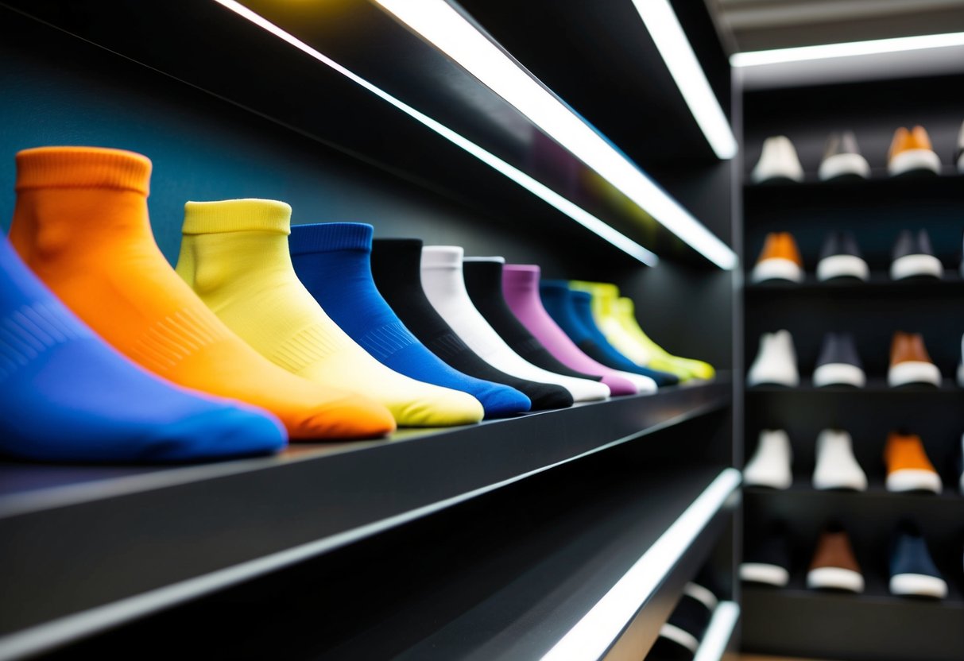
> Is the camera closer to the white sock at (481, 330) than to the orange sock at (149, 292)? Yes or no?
no
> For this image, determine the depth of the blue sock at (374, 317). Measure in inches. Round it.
Roughly 43 inches.
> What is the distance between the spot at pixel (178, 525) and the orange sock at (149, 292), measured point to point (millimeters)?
Just about 199 millimeters.
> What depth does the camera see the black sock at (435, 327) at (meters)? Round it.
Somewhere near 1.20 meters.
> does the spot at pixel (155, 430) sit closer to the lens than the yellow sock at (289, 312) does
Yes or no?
yes
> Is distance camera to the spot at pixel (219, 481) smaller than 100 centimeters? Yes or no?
yes
